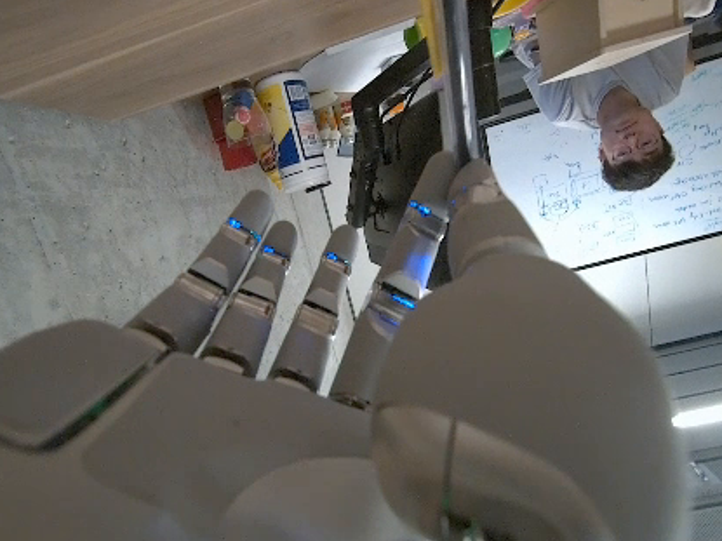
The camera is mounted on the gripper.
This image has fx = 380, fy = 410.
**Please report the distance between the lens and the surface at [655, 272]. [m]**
Estimated at 2.306 m.

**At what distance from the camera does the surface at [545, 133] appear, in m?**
1.921 m or so.

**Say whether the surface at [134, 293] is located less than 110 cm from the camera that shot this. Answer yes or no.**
Yes.

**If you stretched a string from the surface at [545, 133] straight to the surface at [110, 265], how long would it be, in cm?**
Close to 197.2 cm.

